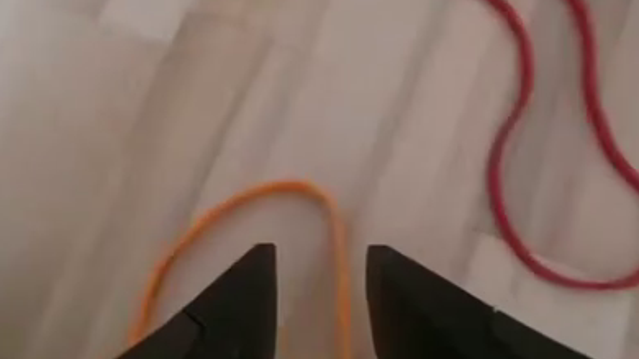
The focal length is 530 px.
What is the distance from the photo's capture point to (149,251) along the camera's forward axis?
0.13m

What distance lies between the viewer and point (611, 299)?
139 mm

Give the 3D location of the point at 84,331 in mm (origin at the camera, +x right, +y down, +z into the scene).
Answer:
(-58, 38, 127)

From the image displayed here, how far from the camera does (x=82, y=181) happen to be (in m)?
0.14

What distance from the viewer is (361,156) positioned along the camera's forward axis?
0.468ft

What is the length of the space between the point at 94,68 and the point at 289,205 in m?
0.07

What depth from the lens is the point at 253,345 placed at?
7.3 centimetres

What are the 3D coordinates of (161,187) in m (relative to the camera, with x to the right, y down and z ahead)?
(-0.042, 0.002, 0.137)

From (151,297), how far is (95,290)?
14 millimetres

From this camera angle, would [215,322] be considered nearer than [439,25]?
Yes

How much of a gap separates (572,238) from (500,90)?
4.3 cm

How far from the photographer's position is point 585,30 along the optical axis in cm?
15.5

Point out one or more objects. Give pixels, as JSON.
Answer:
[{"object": "orange band", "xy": [341, 290]}]

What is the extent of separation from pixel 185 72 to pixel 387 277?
8.6cm

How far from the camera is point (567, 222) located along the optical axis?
0.468 feet

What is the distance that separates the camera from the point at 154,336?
67 millimetres

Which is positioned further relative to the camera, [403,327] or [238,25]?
[238,25]

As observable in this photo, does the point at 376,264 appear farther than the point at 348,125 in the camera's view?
No
